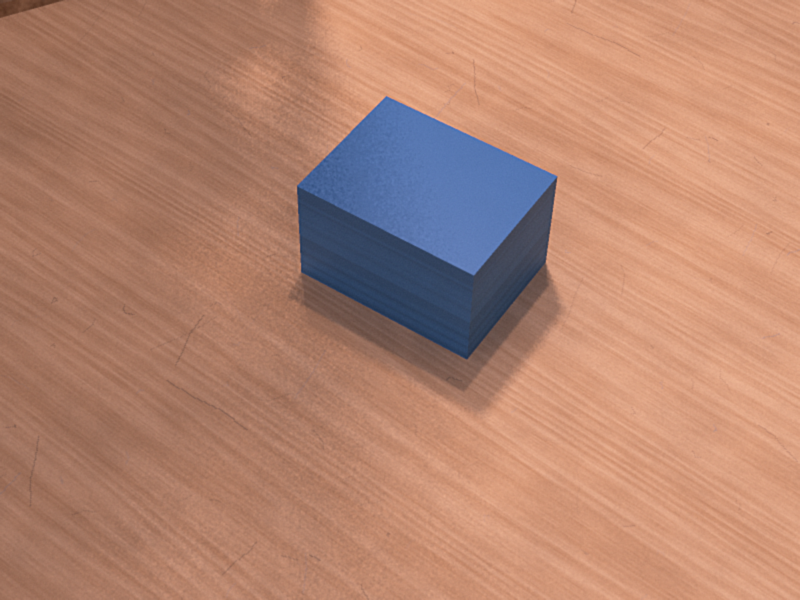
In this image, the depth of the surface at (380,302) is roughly 43.1 cm.
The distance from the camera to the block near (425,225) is 40.8 cm.
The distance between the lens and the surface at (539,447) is 40.6 cm.
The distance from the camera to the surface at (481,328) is 42.3 cm.
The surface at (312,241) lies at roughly 43.0 cm from the camera.
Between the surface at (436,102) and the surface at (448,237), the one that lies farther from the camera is the surface at (436,102).
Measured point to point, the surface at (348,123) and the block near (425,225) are 8.7 cm apart.
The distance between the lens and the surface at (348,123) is 48.4 cm.
